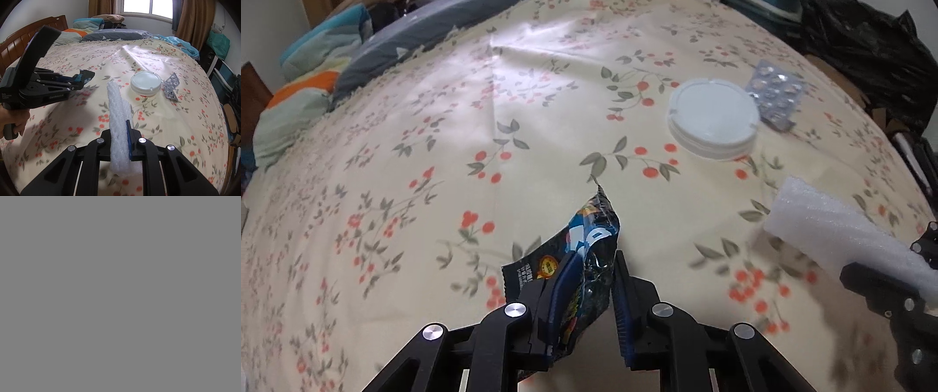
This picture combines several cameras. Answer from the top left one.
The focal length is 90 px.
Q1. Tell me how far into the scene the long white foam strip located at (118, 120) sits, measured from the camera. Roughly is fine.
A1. around 10 cm

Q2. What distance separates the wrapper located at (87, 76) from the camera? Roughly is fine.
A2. around 20 cm

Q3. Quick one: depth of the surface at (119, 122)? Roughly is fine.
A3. around 10 cm

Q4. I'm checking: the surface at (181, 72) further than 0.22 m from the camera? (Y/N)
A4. Y

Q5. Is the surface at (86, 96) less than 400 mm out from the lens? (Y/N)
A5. Y

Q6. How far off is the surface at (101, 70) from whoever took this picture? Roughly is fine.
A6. around 31 cm

